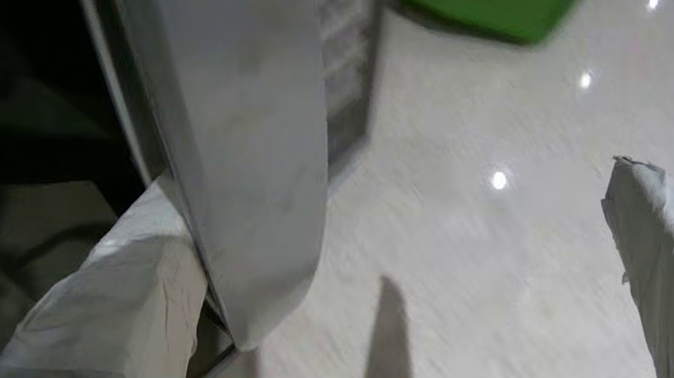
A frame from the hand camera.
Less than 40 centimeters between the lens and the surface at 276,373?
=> Yep
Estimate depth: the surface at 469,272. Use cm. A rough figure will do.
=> It's roughly 28 centimeters from the lens.
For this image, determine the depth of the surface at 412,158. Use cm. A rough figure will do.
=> 31 centimeters.
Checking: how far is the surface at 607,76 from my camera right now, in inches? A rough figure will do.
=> It's about 14 inches away.
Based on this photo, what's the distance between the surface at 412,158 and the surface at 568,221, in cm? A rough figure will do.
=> approx 9 centimeters
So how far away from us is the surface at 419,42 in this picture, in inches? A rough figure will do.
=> It's roughly 14 inches from the lens.
